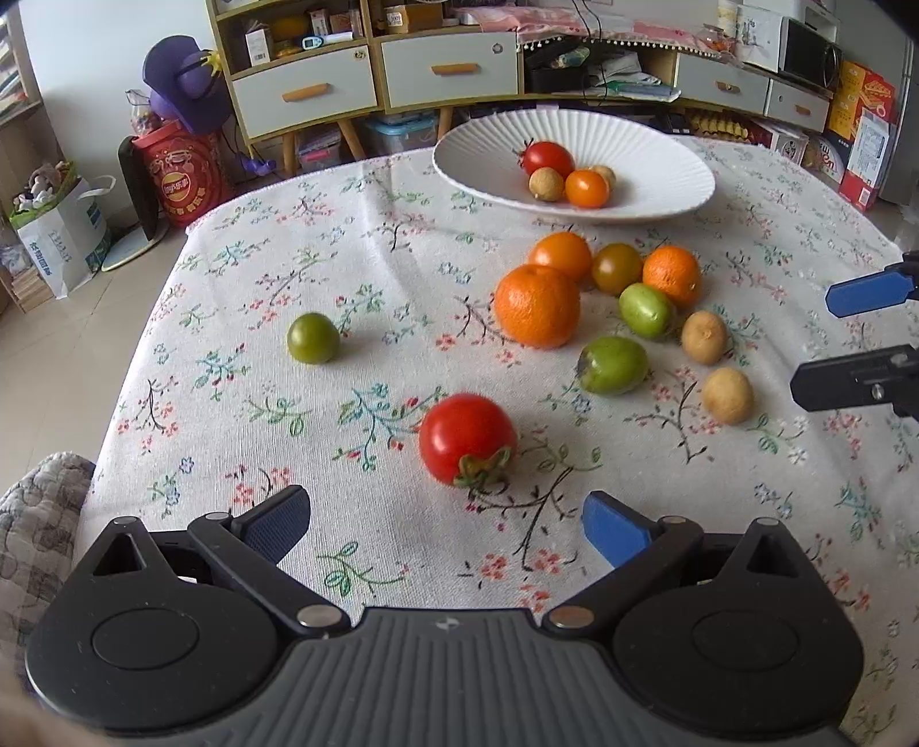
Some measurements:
Carrying the small orange fruit near [537, 301] to the flowered cloth near [218, 418] means a horizontal move to the left in the frame.
In image terms, the vertical direction the flowered cloth near [218, 418] must move to reach the small orange fruit near [537, 301] is up.
For the small orange fruit near [537, 301] versus the wide white ribbed plate near [661, 180] in the camera frame, the vertical direction is down.
